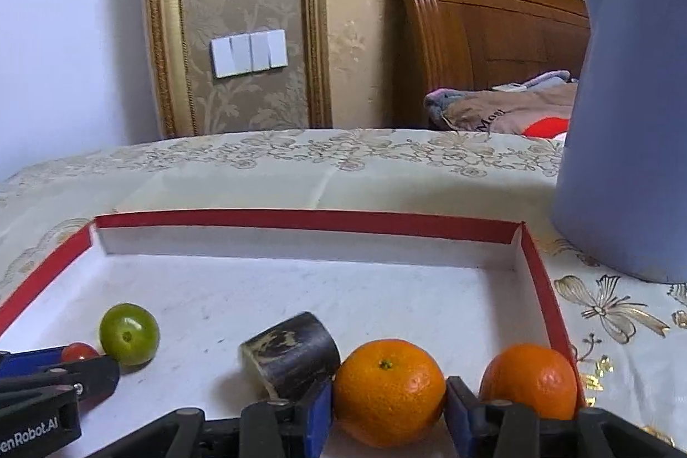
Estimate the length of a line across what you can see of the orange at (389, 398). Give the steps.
Real size ≈ 3.6 cm
Endpoints: (389, 339), (389, 446)
Apparent size = 446 − 339 = 107 px
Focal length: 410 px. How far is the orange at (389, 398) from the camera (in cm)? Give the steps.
Distance = focal length × real size / apparent size = 410 × 3.6 / 107 = 13.8 cm
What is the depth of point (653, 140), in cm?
21.7
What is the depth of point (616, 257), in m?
0.26
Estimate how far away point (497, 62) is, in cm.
115.3
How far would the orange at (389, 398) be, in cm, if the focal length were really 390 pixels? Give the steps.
Distance = focal length × real size / apparent size = 390 × 3.6 / 107 = 13.1 cm
